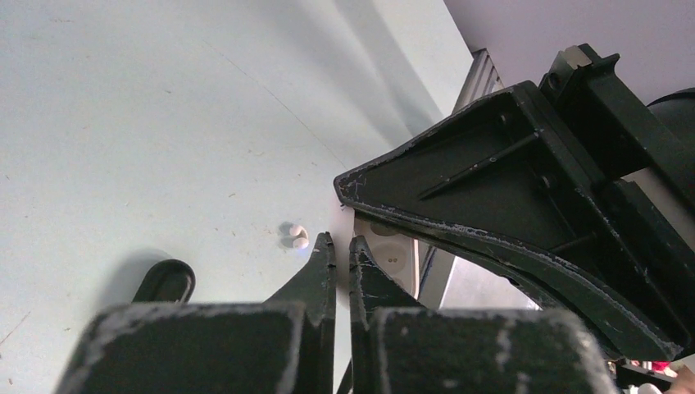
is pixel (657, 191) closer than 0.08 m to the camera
No.
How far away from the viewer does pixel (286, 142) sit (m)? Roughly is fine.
About 0.40 m.
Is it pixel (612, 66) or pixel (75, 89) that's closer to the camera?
Pixel (612, 66).
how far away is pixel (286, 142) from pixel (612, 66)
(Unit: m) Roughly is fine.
About 0.32 m.
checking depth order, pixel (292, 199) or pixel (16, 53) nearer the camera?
Pixel (16, 53).
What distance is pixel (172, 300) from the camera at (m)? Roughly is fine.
About 0.28 m.
